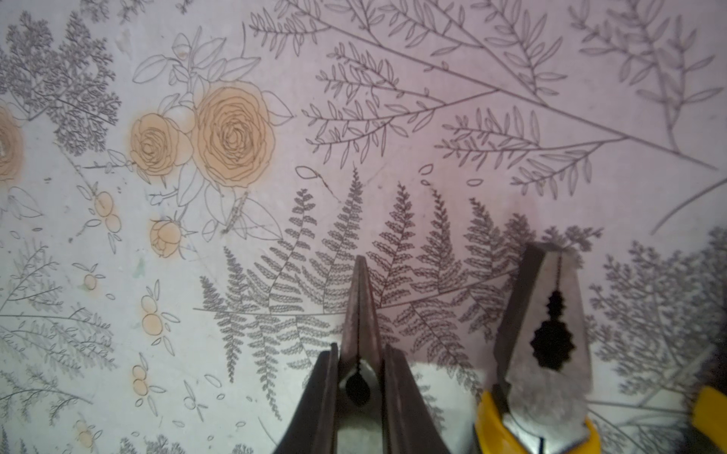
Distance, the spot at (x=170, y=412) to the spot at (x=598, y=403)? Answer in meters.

Around 0.191 m.

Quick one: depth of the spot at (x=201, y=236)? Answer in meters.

Around 0.117 m.

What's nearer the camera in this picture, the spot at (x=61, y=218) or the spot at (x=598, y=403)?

The spot at (x=598, y=403).

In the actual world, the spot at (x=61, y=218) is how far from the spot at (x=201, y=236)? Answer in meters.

Around 0.088 m.

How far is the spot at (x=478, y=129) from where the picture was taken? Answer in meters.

Around 0.087 m.

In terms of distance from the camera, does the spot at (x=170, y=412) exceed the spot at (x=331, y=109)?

Yes.

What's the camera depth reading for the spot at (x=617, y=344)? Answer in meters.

Around 0.085 m.

